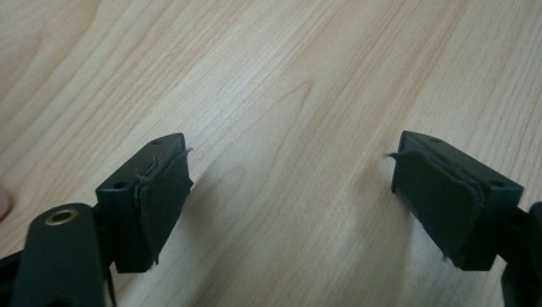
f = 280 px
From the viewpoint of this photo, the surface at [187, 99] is 4.8 in away.
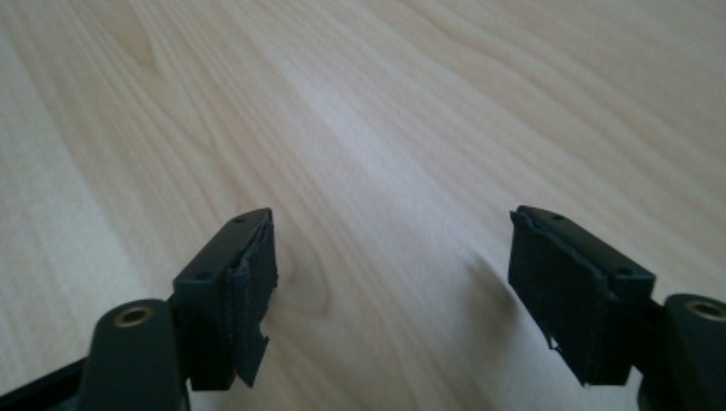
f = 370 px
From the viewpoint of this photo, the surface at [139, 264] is 4.3 in away.
